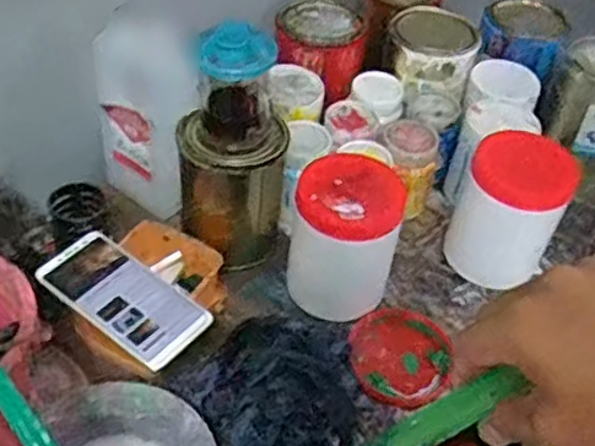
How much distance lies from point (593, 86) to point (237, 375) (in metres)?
0.535

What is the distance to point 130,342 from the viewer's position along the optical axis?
2.096 ft

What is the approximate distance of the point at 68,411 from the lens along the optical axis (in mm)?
603

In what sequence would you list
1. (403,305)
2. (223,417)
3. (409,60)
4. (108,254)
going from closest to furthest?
(223,417), (108,254), (403,305), (409,60)

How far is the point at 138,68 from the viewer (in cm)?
73.0

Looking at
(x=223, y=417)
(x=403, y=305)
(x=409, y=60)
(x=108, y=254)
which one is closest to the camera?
(x=223, y=417)

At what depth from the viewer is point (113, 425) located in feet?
2.017

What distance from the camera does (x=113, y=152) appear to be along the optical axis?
2.666 ft

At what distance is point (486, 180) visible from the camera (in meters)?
0.715

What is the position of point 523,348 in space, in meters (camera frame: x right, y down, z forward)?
(0.093, 0.052, 0.308)

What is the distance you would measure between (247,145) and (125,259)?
15.7 cm

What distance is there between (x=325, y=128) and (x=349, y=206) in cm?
18.0

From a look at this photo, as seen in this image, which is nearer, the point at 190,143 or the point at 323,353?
the point at 323,353

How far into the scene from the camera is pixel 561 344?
298 mm

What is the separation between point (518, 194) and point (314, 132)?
0.230 metres

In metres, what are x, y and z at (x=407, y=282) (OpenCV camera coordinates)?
(0.117, 0.063, 0.792)

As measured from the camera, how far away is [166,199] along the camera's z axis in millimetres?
797

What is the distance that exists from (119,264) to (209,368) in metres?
0.134

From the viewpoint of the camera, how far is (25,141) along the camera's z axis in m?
0.891

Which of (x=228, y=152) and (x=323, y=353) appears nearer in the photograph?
(x=323, y=353)

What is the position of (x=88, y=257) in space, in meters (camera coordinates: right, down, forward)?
(-0.196, 0.033, 0.702)

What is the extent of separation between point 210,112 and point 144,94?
8.4 cm

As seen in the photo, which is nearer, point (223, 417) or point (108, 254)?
point (223, 417)
